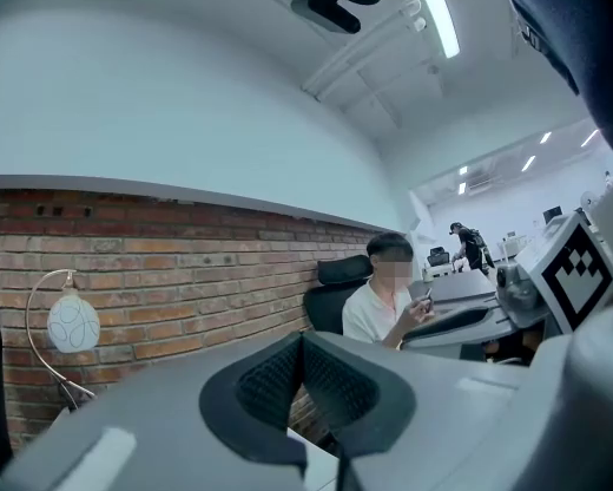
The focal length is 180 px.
Estimate the extra distance from the camera to pixel (x=245, y=111) compared with pixel (x=188, y=221). Roughly is fine.
18 centimetres
I'm trying to figure out how much farther back pixel (x=320, y=171) is than pixel (x=406, y=259). Any idea? Roughly is fine.
43 centimetres
What's the camera depth reading for pixel (x=167, y=204)? Roughly is fine.
57 centimetres
